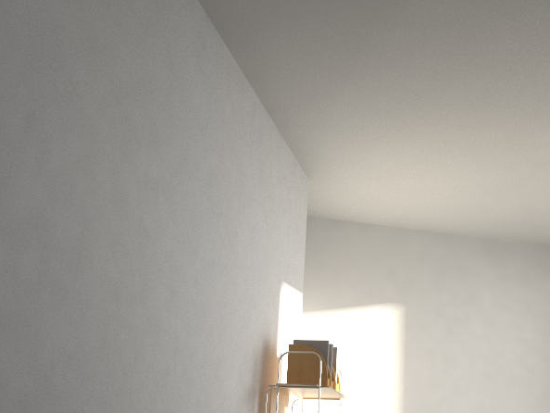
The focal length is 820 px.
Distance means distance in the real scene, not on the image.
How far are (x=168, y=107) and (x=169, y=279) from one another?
0.72m

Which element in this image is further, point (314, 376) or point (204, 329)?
point (314, 376)

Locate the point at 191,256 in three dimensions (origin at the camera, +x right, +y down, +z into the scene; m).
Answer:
(-0.38, 0.22, 3.70)

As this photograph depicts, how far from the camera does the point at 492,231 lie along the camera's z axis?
688cm

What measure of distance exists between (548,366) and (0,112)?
5.64m

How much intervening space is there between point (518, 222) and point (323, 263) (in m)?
1.61

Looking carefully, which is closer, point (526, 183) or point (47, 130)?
point (47, 130)

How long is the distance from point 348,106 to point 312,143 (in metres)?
0.59

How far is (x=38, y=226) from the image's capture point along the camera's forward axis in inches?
98.6

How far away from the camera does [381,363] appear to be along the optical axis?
6.50 m

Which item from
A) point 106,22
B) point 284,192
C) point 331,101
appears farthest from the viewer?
point 284,192

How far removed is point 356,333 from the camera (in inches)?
257

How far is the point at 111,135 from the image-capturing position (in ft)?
9.83

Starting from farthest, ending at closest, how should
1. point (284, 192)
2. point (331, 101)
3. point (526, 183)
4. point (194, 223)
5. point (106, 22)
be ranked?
point (526, 183)
point (284, 192)
point (331, 101)
point (194, 223)
point (106, 22)

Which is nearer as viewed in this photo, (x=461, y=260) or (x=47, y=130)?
(x=47, y=130)

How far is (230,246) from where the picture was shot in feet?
13.9

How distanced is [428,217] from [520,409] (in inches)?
69.6

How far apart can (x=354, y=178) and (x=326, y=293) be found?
1140 millimetres

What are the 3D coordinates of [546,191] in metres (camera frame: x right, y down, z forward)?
(1.97, -0.11, 5.92)

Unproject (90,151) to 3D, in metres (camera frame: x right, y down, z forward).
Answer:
(-0.63, -0.19, 2.84)

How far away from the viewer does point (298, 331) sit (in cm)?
556

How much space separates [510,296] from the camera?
6.91m

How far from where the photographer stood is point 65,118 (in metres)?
2.69
